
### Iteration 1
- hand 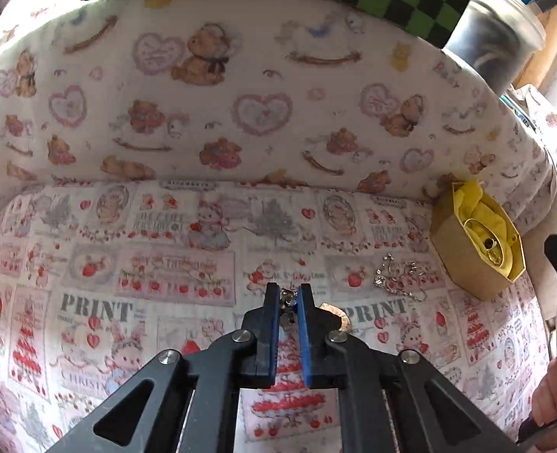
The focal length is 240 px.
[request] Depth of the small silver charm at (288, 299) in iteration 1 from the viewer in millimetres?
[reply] 122
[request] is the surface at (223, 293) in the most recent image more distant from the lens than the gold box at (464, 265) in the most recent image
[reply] nope

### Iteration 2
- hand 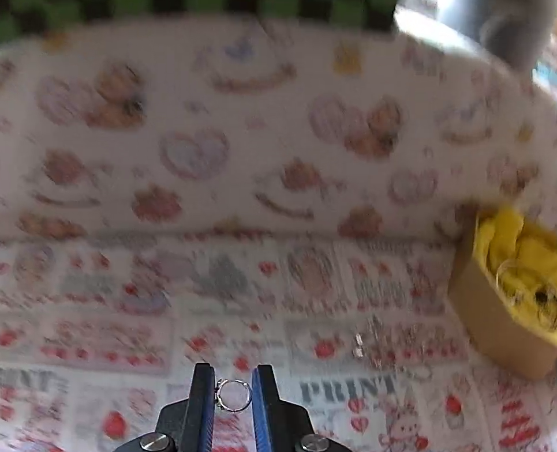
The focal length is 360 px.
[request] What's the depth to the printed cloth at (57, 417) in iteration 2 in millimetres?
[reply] 120
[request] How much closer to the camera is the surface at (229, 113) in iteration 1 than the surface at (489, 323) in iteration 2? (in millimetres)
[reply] 55
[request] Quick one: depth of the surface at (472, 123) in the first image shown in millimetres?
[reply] 132
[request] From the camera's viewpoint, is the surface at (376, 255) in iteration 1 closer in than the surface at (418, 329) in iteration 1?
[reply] nope
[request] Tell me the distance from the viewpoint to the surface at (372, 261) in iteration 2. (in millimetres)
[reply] 226
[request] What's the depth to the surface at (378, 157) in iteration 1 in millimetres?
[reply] 167
